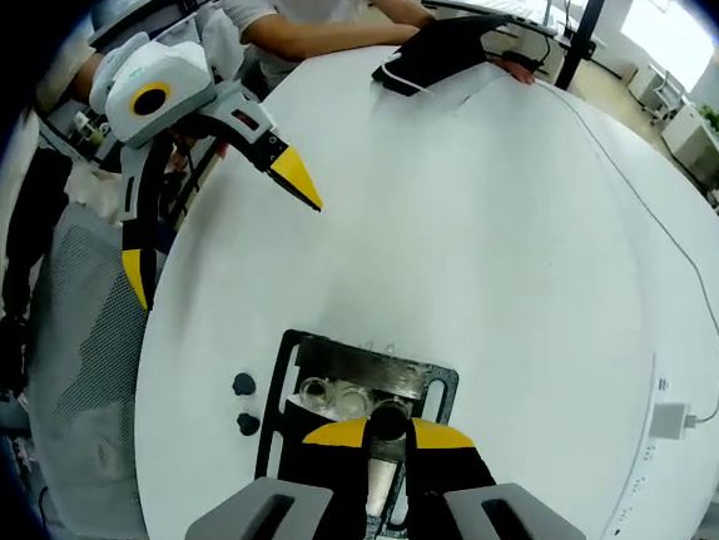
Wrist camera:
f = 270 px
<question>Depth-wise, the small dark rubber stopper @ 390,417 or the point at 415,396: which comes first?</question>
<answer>The small dark rubber stopper @ 390,417.</answer>
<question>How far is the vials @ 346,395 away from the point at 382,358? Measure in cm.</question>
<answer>Approx. 3.0 centimeters.</answer>
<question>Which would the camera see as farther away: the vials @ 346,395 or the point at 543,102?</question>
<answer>The point at 543,102.</answer>
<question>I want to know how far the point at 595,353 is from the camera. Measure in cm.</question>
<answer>Approx. 16.2 centimeters.</answer>
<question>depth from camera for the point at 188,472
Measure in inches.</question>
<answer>Approx. 6.5 inches.</answer>
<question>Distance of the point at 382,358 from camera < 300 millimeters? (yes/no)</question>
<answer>Yes.</answer>
